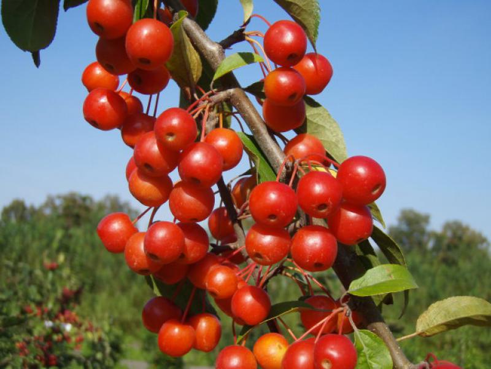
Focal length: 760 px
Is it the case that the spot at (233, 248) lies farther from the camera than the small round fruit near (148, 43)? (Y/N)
Y

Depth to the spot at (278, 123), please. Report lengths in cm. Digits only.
32.0

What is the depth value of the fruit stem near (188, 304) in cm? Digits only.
34.1

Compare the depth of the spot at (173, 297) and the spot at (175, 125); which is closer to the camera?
spot at (175, 125)

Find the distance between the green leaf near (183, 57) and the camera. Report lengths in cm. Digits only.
31.8

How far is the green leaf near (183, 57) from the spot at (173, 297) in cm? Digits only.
11.2

